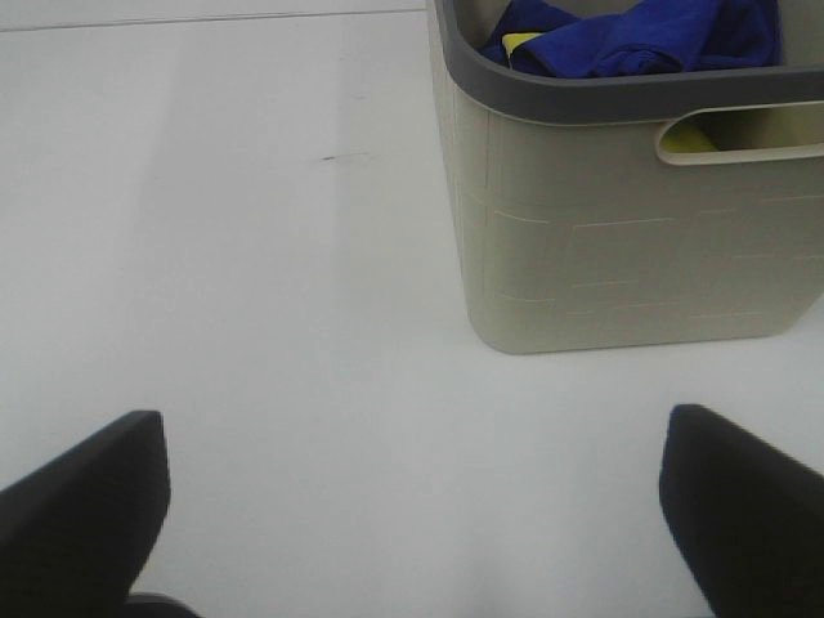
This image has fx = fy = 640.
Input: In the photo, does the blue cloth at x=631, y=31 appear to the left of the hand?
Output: no
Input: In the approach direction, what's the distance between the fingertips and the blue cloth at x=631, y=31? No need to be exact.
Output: about 34 centimetres
